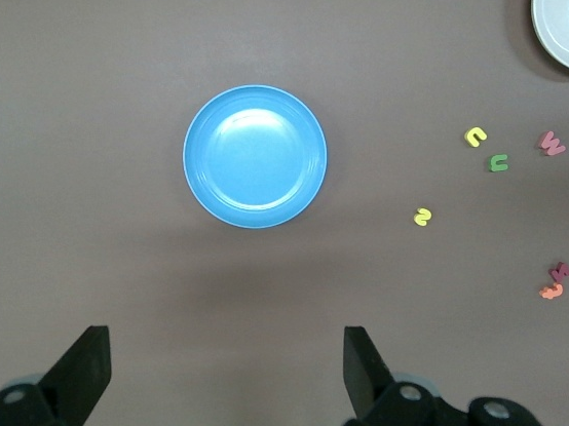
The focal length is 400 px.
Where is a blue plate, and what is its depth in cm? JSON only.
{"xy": [255, 149], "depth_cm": 56.2}
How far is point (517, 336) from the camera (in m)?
0.602
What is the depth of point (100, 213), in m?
0.581
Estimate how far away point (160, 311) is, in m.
0.599
